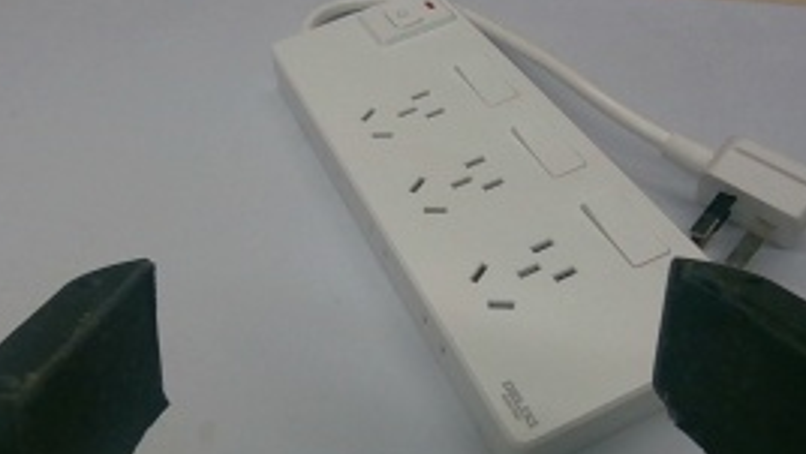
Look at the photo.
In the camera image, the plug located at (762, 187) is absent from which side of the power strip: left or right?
Left.
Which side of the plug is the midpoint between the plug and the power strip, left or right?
Left.
